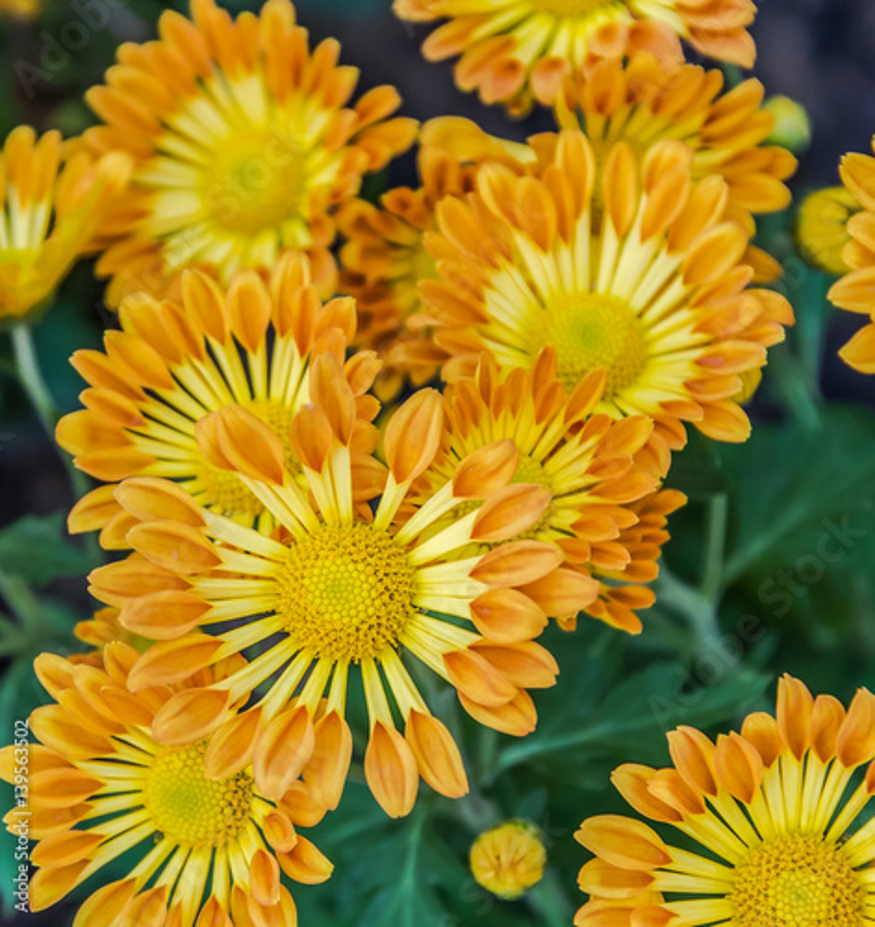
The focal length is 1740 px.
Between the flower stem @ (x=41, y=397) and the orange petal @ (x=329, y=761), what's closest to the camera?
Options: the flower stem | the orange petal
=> the orange petal
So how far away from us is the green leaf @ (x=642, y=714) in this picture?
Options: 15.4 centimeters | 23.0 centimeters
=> 23.0 centimeters
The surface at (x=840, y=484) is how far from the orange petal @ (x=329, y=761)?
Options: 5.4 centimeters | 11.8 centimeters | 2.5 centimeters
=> 11.8 centimeters
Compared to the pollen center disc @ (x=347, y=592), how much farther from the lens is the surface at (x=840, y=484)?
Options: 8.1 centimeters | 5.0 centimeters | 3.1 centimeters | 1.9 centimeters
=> 8.1 centimeters
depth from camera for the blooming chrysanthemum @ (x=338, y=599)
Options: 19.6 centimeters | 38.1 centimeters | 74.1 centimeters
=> 19.6 centimeters
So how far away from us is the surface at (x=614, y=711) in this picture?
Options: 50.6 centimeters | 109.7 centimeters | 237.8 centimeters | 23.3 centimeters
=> 23.3 centimeters
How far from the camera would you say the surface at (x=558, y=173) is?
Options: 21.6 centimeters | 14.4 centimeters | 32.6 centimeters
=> 21.6 centimeters
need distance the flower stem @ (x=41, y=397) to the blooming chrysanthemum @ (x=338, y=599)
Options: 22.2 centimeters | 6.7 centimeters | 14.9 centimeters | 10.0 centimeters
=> 6.7 centimeters
